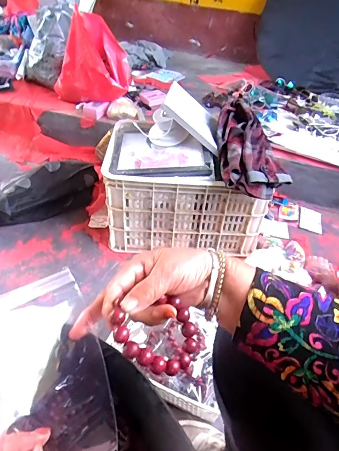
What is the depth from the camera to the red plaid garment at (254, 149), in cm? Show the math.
Edges: (221, 109), (270, 198)
Actual span parallel to the image plane ≈ 30.3 cm
Apparent span = √((270 - 221)² + (198 - 109)²) = 102 px
Focal length ≈ 330 px
Depth = focal length × actual span / apparent span = 330 × 30.3 / 102 = 98.0 cm
